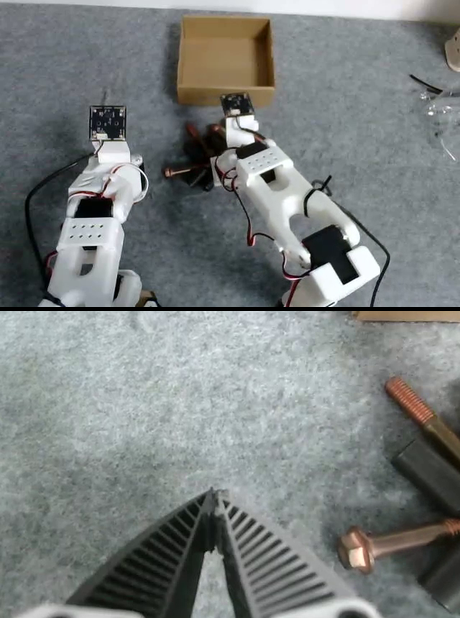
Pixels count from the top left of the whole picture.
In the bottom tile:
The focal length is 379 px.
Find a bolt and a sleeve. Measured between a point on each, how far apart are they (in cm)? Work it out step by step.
Bolt: pixel (397, 542), depth ~ 16.2 cm
Sleeve: pixel (434, 476), depth ~ 16.7 cm
Gap in the image plane ~ 3.3 cm
Depth gap = 16.7 - 16.2 = 0.5 cm
Straight-line distance = sqrt(gap in the image plane**2 + depth gap**2) = sqrt(3.3**2 + 0.5**2) = 3.3 cm
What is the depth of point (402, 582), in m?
0.16
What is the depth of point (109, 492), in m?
0.18
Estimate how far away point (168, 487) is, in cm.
18.5
